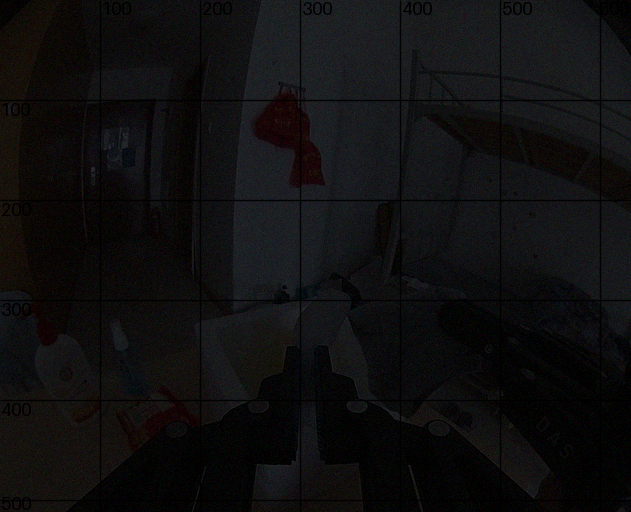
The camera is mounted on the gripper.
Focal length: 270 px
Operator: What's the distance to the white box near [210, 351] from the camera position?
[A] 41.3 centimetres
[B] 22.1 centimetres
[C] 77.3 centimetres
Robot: B
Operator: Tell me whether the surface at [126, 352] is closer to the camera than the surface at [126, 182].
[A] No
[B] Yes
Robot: B
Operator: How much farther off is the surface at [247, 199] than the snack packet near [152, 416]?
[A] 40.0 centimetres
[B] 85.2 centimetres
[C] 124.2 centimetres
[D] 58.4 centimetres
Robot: C
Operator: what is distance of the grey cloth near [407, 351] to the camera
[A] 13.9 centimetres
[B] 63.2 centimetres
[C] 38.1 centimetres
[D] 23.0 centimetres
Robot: A
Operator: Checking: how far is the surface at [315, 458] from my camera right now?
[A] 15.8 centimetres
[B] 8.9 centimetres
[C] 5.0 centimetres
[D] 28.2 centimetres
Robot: A
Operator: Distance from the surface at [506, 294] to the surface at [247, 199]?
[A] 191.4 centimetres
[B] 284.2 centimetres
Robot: A
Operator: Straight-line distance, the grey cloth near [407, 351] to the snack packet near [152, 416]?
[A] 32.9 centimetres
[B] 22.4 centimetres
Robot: A
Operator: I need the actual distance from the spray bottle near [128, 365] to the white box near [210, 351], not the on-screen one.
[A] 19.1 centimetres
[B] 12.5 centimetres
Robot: A
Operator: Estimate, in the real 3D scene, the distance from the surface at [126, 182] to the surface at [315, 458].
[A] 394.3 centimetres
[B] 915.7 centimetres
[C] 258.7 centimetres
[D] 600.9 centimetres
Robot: A
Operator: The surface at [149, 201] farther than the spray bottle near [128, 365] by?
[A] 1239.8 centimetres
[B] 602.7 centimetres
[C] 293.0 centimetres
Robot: C
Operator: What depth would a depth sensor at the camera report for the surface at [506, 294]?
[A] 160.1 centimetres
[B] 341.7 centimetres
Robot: A
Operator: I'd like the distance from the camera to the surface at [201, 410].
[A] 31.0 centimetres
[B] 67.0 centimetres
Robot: A
